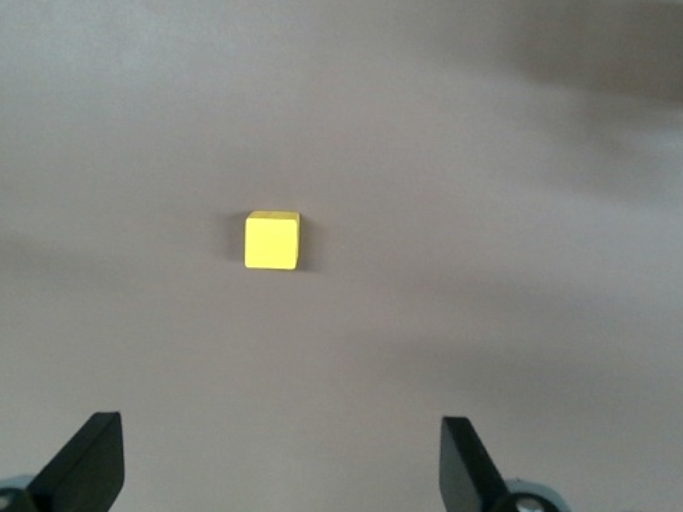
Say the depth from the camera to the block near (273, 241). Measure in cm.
52.1 centimetres.
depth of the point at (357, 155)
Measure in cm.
55.2 centimetres.
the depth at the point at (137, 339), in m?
0.596 metres.
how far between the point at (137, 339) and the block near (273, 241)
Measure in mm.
207 millimetres.
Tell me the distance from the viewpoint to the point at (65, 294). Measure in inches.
23.0 inches.
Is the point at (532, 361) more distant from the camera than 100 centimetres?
No.
